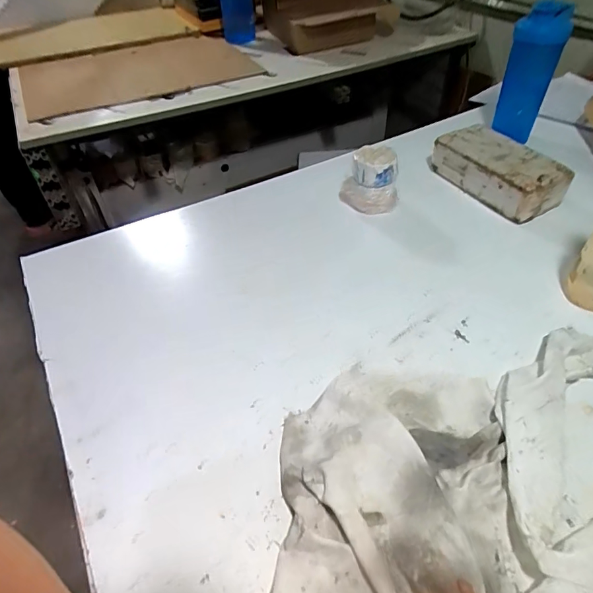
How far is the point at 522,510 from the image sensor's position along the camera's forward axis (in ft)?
1.195

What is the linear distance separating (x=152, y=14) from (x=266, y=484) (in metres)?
1.963

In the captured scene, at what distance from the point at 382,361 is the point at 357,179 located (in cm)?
30.1

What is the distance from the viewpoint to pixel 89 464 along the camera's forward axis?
1.418ft

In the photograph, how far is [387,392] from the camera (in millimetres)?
472

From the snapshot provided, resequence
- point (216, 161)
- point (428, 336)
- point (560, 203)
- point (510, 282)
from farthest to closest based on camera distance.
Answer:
1. point (216, 161)
2. point (560, 203)
3. point (510, 282)
4. point (428, 336)

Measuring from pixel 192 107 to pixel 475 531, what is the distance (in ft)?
3.848

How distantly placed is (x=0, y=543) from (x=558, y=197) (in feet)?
2.521

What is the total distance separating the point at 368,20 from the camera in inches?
47.76

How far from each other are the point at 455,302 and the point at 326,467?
11.27 inches

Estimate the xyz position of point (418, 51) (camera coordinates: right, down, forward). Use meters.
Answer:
(0.358, -0.717, 1.273)

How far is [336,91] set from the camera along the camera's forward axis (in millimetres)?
1224

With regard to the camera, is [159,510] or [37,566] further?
[159,510]

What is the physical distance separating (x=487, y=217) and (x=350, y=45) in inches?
33.44

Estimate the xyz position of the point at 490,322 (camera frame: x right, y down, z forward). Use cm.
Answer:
(24.0, 3.2, 53.8)

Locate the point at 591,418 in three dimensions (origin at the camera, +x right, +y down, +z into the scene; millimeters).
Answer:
(301, 125, 445)

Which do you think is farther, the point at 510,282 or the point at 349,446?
the point at 510,282

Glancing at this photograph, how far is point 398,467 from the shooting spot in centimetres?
39.1

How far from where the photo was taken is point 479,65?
56.57 inches

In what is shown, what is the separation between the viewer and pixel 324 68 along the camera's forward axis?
1202 millimetres

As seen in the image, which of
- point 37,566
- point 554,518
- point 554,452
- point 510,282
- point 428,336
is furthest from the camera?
point 510,282

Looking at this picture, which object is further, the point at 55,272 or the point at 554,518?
the point at 55,272

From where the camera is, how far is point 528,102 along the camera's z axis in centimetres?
77.5
